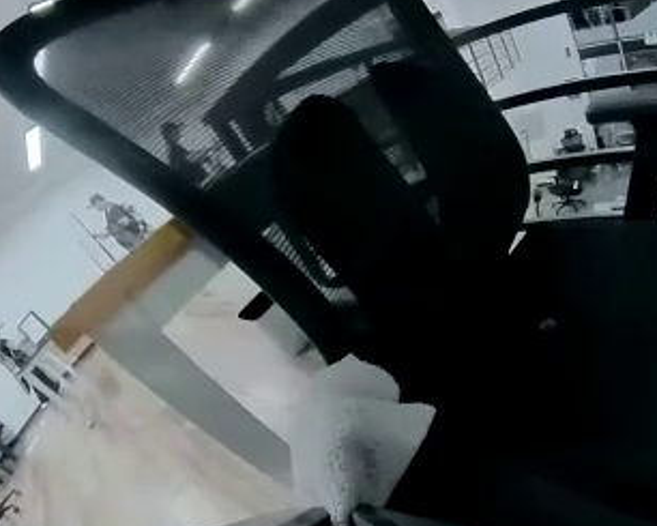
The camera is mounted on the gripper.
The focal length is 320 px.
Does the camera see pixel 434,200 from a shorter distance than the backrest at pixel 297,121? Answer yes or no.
No

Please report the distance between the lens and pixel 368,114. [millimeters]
~328 mm

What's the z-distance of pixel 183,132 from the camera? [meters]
~0.25 m

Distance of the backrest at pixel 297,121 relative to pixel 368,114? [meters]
~0.08 m

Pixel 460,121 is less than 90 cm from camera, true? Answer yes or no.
Yes

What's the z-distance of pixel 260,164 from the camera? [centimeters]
~27 cm

